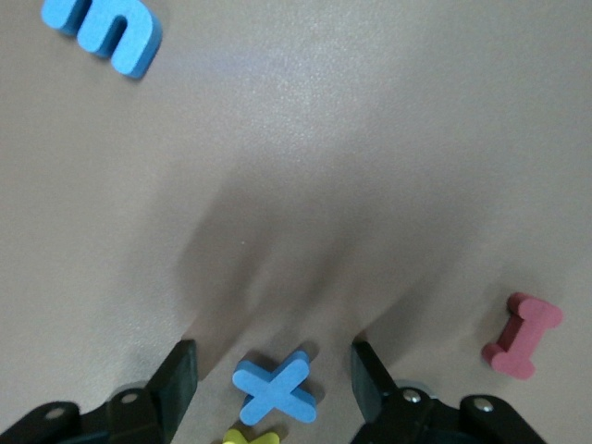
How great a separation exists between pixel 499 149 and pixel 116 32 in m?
0.144

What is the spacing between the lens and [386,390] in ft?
0.370

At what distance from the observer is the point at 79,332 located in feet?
0.490

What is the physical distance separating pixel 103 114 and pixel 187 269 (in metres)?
0.067

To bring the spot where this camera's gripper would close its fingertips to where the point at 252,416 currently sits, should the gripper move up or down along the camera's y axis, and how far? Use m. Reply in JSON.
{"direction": "down", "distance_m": 0.019}

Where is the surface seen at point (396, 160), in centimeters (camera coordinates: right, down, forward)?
(3.6, -2.3, 13.2)

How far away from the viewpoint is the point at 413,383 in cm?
14.8

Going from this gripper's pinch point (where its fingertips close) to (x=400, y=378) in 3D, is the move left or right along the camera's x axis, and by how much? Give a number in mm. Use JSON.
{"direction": "right", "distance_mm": 53}

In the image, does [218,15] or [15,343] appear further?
[15,343]

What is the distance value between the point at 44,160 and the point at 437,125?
0.490 ft

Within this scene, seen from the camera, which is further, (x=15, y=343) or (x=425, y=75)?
(x=15, y=343)

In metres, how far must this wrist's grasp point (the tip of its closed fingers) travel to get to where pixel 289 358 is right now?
0.019

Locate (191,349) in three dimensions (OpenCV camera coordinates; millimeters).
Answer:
(-44, 52, 148)

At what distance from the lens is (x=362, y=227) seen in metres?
0.137

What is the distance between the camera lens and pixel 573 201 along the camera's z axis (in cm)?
13.2

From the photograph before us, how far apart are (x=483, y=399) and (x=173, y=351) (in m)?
0.112

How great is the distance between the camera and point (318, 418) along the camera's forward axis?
0.500 feet

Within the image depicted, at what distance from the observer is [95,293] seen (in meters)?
0.146

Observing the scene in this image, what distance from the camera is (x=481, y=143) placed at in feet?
0.426

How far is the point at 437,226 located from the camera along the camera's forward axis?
13.6 cm

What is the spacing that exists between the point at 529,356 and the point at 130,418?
0.460ft

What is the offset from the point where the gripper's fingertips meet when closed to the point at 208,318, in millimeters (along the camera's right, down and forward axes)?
(-26, -21, -18)

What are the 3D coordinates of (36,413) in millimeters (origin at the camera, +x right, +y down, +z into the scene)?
(-73, 54, 100)

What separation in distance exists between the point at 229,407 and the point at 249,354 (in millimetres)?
27

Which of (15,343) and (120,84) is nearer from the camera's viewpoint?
(120,84)
